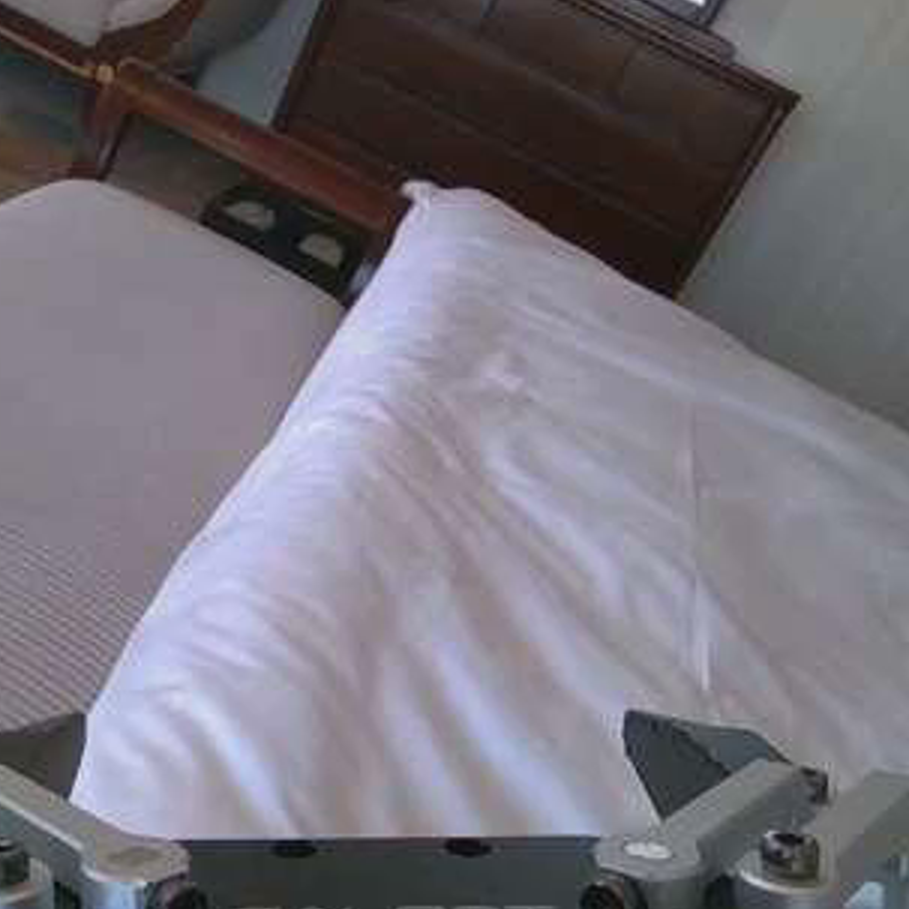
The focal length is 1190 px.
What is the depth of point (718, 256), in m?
3.454
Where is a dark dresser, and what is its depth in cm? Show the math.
Position in the image: (463, 61)
Opposite edges: (326, 1), (732, 196)
Size in the image = sqrt((732 - 326)**2 + (196 - 1)**2) = 450 px
True size ~ 112.7 cm
Depth = focal length * true size / size in the image = 1190 * 112.7 / 450 = 298.0 cm
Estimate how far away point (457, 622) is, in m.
0.729
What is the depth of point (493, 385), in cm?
110.2
